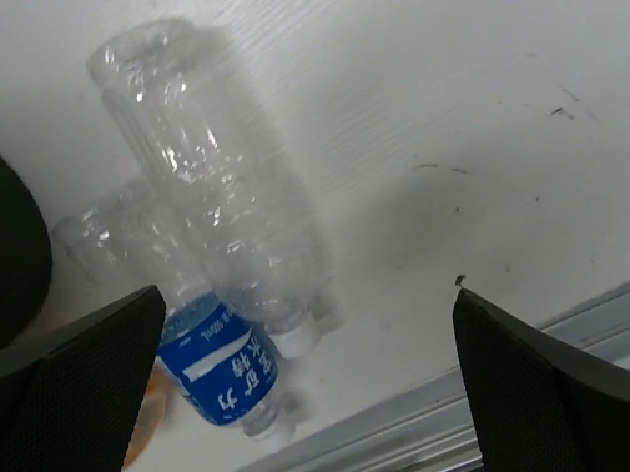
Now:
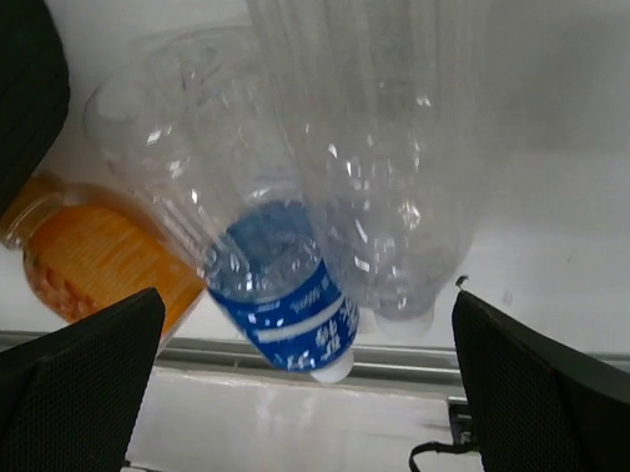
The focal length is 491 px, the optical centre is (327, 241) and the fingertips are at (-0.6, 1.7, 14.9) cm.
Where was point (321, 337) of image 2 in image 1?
[237, 368]
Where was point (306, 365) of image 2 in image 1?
[234, 403]
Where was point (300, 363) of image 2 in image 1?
[229, 402]
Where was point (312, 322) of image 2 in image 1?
[224, 353]
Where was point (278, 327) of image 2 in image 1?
[197, 361]
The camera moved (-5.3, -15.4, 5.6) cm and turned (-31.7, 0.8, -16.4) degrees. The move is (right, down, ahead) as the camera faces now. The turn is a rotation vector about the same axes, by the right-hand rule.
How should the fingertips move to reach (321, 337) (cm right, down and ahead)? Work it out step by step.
Match in image 1: (237, 368)
Lens distortion: small
Without the rotation = (237, 368) rotated by (31.7, -0.8, 16.4) degrees = (234, 59)
Parallax in y = 59 - 337 = -278 px
Pixels from centre = 59 - 241 = -182 px
Depth = (focal length * move down - pixels from centre * move ahead) / parallax = (491 * (-15.4) - (-182) * 5.6) / (-278) = (-7561.4 - (-1019.2)) / (-278) = -6542.2 / (-278) = 23.5 cm
Right of the camera = (x - centre x) * depth / focal length = (321 - 327) * 23.5 / 491 = -0.3 cm
Down from the camera = (y - centre y) * depth / focal length = (337 - 241) * 23.5 / 491 = 4.6 cm
Offset = (right, down, depth) - fingertips = (-0.3, 4.6, 23.5) - (-0.6, 1.7, 14.9) = (0.3, 2.9, 8.6) cm
Between the fingers? no
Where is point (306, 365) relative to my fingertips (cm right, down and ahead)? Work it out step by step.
Match in image 1: (234, 403)
Lens distortion: small
Without the rotation = (234, 403) rotated by (31.7, -0.8, 16.4) degrees = (225, 93)
Parallax in y = 93 - 365 = -272 px
Pixels from centre = 93 - 241 = -148 px
Depth = (focal length * move down - pixels from centre * move ahead) / parallax = (491 * (-15.4) - (-148) * 5.6) / (-272) = (-7561.4 - (-828.8)) / (-272) = -6732.6 / (-272) = 24.8 cm
Right of the camera = (x - centre x) * depth / focal length = (306 - 327) * 24.8 / 491 = -1.1 cm
Down from the camera = (y - centre y) * depth / focal length = (365 - 241) * 24.8 / 491 = 6.3 cm
Offset = (right, down, depth) - fingertips = (-1.1, 6.3, 24.8) - (-0.6, 1.7, 14.9) = (-0.5, 4.6, 9.9) cm
Between the fingers? no
